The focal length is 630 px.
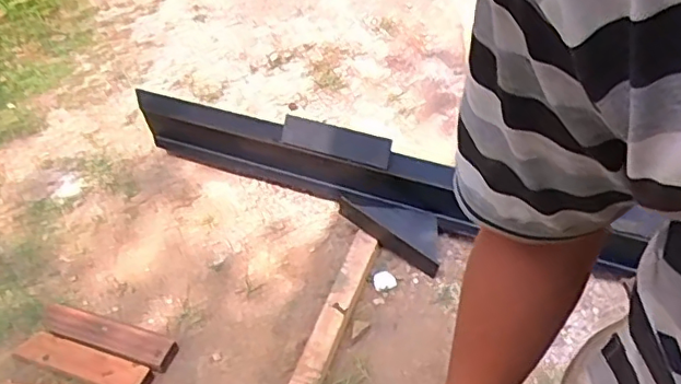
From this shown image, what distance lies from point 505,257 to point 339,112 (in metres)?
1.651

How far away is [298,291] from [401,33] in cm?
131.2

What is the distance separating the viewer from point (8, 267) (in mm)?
1732

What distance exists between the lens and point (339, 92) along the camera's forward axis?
2168 mm

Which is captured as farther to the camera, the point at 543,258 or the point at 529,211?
the point at 543,258

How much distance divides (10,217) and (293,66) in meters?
1.046

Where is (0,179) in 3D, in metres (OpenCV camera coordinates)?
(-1.050, -0.037, 1.974)

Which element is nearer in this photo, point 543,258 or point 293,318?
point 543,258

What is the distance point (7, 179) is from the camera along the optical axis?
1.976 meters

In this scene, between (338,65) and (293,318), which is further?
(338,65)

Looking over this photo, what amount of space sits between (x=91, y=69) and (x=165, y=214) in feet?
2.982

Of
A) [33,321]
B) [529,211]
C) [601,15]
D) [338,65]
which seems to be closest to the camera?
[601,15]

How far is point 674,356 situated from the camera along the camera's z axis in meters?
0.388

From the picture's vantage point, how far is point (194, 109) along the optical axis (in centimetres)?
173.3

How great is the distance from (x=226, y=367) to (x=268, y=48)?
52.96 inches

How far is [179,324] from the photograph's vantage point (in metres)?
1.520

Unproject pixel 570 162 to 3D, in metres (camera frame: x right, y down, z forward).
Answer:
(0.114, -0.015, 0.312)

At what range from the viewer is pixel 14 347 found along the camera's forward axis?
1.593 m

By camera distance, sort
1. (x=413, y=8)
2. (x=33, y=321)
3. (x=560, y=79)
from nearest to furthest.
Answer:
(x=560, y=79)
(x=33, y=321)
(x=413, y=8)

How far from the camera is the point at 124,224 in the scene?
1808 millimetres

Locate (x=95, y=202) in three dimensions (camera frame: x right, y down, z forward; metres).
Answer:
(-0.716, 0.032, 1.865)

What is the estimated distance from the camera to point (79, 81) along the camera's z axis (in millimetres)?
2336

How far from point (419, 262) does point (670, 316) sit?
1178 millimetres
